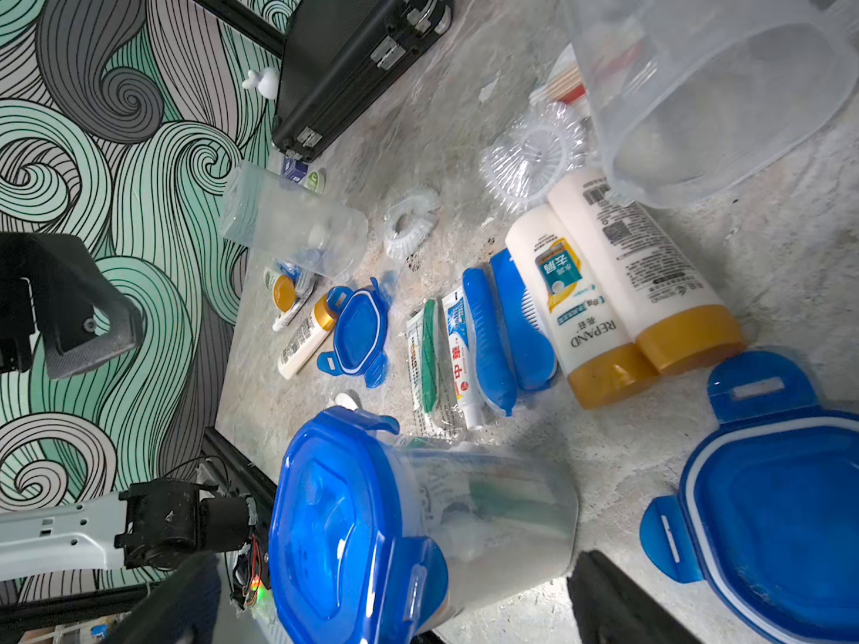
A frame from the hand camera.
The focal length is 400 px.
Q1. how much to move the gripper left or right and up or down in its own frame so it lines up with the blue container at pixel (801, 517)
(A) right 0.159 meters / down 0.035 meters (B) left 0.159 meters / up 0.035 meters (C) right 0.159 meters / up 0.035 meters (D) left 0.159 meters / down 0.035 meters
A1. (A) right 0.159 meters / down 0.035 meters

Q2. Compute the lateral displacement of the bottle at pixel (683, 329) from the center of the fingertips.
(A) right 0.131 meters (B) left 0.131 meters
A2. (A) right 0.131 meters

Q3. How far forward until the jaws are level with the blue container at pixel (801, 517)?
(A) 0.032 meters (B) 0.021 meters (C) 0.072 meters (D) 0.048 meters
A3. (D) 0.048 meters

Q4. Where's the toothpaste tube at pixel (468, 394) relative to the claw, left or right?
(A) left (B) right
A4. (B) right

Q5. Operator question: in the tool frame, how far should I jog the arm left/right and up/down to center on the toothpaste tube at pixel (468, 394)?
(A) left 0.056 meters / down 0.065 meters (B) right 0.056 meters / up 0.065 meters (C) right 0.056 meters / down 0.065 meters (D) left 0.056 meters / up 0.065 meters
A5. (C) right 0.056 meters / down 0.065 meters

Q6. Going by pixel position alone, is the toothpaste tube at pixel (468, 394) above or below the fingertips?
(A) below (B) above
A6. (B) above

